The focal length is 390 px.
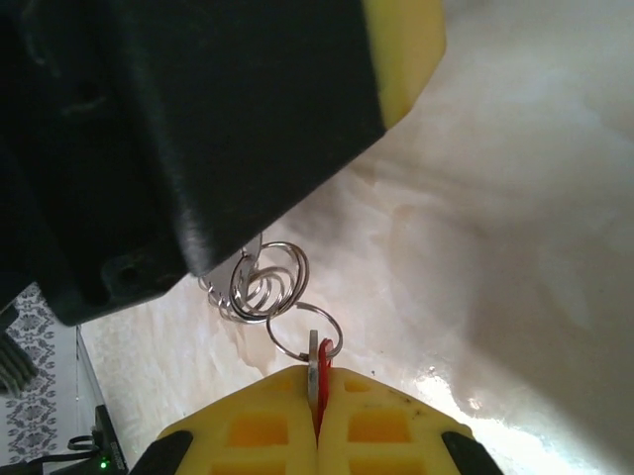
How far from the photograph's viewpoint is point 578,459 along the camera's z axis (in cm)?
8.6

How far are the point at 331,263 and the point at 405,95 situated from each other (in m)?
0.087

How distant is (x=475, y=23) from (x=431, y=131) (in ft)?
0.093

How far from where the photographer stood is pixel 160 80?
1.93 inches

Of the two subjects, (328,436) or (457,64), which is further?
(457,64)

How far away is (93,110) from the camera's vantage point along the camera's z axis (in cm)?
5.4

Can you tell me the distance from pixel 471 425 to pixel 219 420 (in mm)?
73

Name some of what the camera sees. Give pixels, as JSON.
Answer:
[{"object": "small split ring", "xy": [302, 333]}, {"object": "red-headed key", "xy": [324, 359]}]

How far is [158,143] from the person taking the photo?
0.168 feet

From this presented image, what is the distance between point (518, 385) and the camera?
0.095 meters

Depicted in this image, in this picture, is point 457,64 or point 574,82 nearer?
point 574,82

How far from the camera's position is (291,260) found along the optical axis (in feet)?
0.545

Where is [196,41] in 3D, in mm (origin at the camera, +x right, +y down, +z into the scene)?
(-16, -26, 50)

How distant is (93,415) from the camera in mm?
586

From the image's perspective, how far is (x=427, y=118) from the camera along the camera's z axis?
4.40 inches

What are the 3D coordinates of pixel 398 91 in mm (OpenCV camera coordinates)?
(14, -25, 66)
